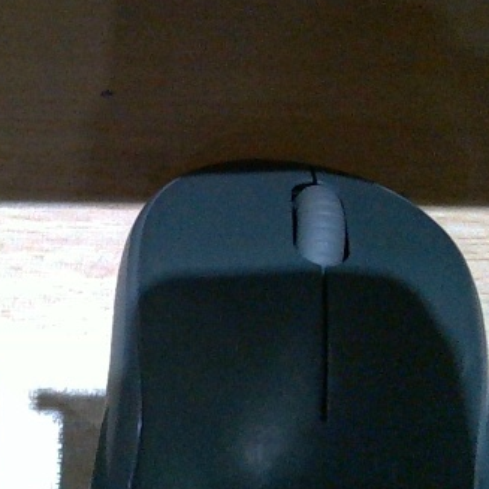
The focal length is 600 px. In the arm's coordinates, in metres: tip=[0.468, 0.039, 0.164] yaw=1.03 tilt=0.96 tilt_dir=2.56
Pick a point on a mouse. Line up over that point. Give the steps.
Mouse: pixel (299, 407)
Going straight down, the gripper lands at: (219, 397)
Offset right in the image ≈ 0.008 m
Offset up in the image ≈ -0.004 m
Image right, in the arm's axes = (cos(yaw), sin(yaw)) = (cos(1.03), sin(1.03)) = (0.515, 0.857)
Image up, in the arm's axes = (-sin(yaw), cos(yaw)) = (-0.857, 0.515)
Move = offset right * image right + offset up * image up = 0.008 * (0.515, 0.857) + (-0.004) * (-0.857, 0.515) = (0.008, 0.005) m
Target = tip + move = (0.468, 0.039) + (0.008, 0.005) = (0.476, 0.044) m
Distance to move = sqrt(0.008^2 + 0.005^2) = 0.009 m
Lined up before moving (within 0.02 m)? 0.009 < 0.02, so yes
